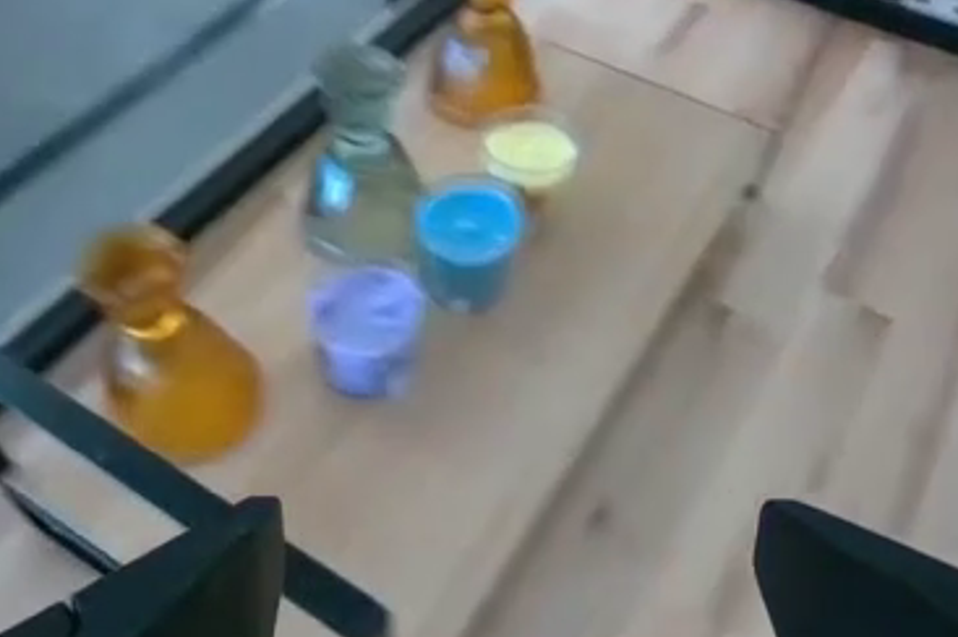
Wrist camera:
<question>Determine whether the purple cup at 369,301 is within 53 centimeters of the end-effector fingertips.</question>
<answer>Yes</answer>
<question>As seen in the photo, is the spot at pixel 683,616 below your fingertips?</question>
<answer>Yes</answer>
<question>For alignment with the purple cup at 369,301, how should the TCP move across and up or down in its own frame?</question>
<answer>4.5 centimeters left; 3.5 centimeters down</answer>
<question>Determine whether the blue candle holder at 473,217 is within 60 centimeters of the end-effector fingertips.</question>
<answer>Yes</answer>
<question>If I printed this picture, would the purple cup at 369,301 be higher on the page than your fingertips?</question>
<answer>Yes</answer>
